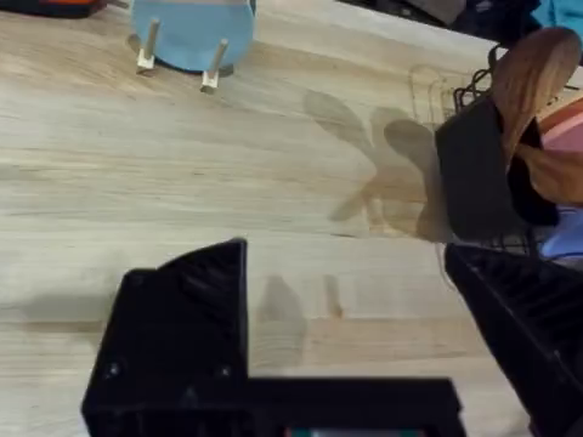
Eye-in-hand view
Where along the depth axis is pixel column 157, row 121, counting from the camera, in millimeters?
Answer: 446 millimeters
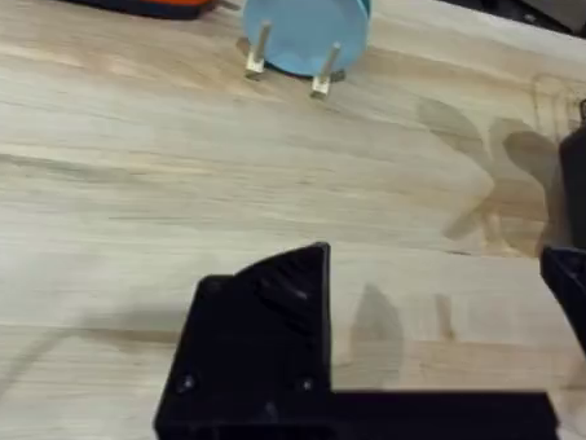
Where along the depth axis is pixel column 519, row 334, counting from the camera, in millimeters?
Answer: 473 millimeters
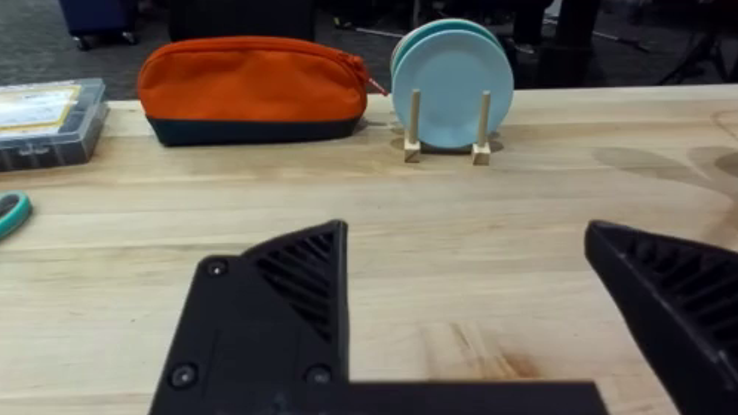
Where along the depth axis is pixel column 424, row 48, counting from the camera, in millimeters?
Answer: 502 millimeters
